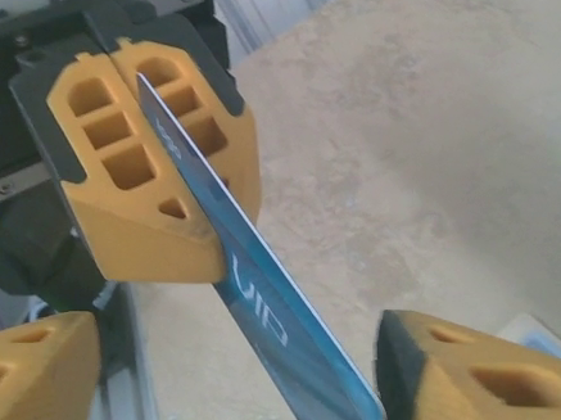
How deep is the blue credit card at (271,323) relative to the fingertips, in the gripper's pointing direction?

about 0.6 centimeters

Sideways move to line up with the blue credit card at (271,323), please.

0.6 centimeters to the right

